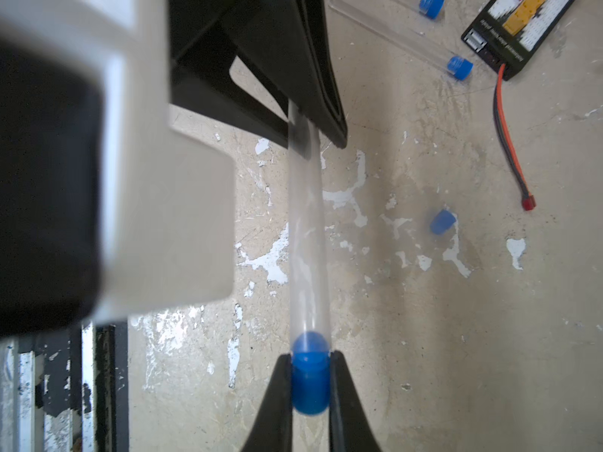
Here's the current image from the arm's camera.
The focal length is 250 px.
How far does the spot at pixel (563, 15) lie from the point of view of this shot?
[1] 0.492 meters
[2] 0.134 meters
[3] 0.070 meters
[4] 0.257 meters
4
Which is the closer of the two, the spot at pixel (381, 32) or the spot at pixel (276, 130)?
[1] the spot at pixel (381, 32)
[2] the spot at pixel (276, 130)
2
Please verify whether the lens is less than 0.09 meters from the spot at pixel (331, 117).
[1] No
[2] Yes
1
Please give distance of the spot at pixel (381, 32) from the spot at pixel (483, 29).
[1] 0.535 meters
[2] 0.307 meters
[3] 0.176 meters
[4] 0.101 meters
4
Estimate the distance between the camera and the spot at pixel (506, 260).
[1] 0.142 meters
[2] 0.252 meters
2
